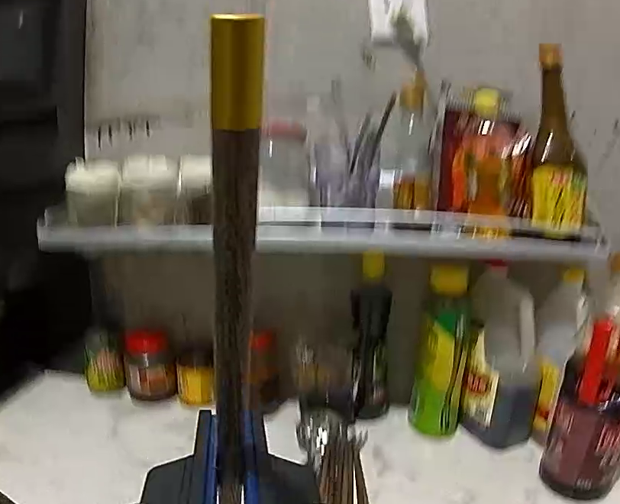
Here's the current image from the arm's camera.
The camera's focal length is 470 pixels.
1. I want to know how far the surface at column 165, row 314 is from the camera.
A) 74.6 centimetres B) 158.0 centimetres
A
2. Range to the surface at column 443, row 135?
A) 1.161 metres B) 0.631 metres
B
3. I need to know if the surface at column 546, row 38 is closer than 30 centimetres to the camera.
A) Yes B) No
B
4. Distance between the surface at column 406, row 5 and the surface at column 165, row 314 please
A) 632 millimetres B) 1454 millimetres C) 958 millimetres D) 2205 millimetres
A
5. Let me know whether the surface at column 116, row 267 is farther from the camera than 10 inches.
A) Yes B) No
A
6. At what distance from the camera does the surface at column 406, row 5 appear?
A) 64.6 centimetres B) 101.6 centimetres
A
